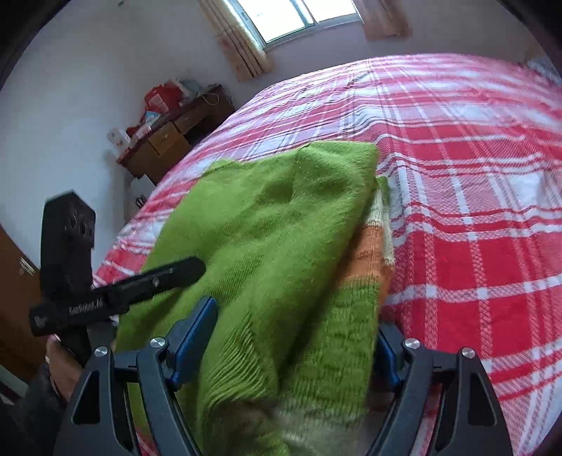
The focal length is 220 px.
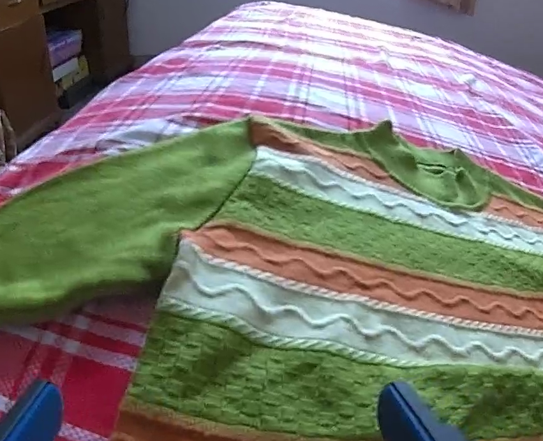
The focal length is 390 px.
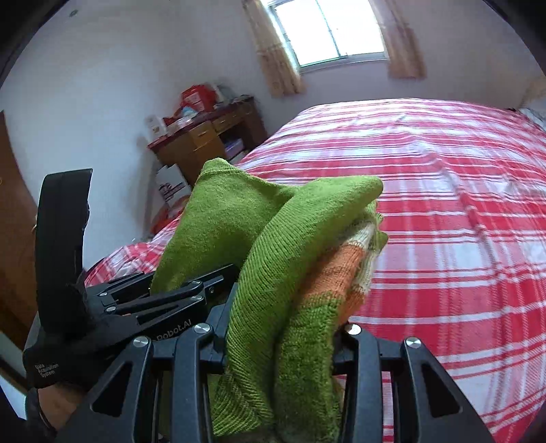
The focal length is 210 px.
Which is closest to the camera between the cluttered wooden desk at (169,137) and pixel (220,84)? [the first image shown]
the cluttered wooden desk at (169,137)
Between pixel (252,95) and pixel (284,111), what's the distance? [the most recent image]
45.2 cm
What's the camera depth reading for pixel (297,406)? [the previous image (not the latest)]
15.9 cm
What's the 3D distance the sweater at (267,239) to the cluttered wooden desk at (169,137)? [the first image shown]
173.7 cm
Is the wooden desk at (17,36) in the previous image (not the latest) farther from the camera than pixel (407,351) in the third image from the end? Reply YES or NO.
YES
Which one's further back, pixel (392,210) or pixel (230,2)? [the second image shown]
pixel (230,2)
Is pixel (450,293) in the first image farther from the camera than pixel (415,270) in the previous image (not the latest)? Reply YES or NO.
NO
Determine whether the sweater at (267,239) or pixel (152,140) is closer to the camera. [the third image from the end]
the sweater at (267,239)
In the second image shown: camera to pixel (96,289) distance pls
17.3 cm
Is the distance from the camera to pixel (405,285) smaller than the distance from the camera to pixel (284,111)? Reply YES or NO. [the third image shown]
YES
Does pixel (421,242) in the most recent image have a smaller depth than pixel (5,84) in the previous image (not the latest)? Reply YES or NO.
YES
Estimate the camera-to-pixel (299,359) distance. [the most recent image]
7.0 cm
